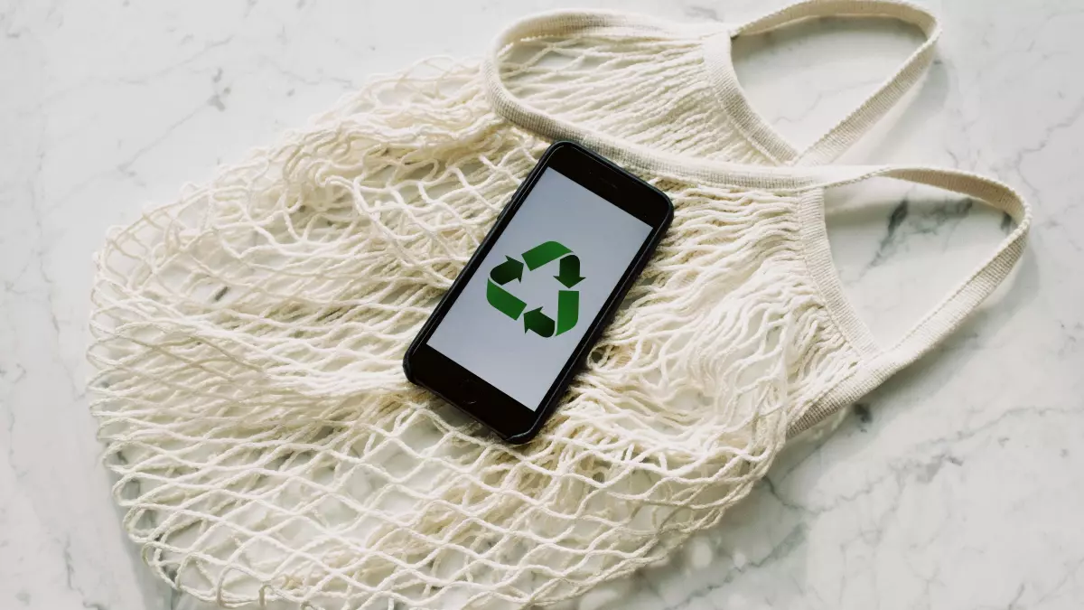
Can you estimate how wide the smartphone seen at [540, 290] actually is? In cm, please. Approximately 7.1 cm.
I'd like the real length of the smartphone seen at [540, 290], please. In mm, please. About 140 mm, I think.
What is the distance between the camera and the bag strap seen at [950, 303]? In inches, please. About 23.4 in.
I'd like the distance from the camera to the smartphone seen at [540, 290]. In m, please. 0.577 m or so.
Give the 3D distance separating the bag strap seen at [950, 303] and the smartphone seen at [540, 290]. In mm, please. My estimate is 207 mm.
